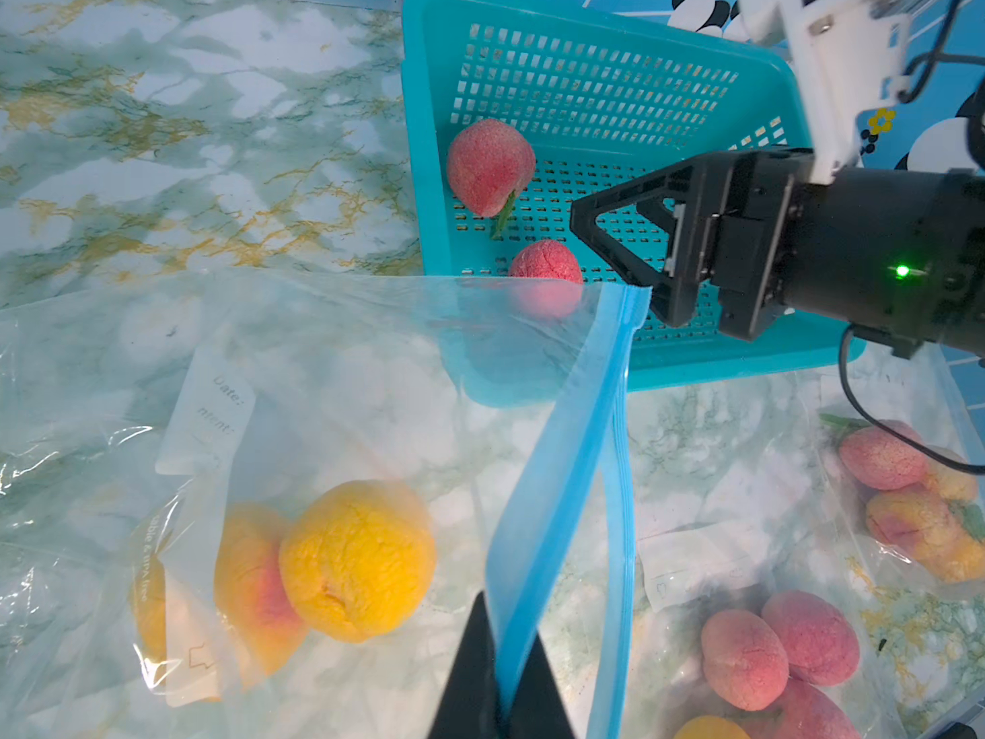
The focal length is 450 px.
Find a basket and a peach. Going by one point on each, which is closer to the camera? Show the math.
Basket: pixel (625, 95), depth ≈ 39.4 cm
Peach: pixel (746, 661), depth ≈ 33.0 cm
Comparison: 33.0 < 39.4
Closer: peach
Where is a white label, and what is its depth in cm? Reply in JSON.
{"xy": [710, 558], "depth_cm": 39.5}
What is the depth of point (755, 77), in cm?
40.1
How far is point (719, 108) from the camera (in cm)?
42.9
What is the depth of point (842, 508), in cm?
45.9
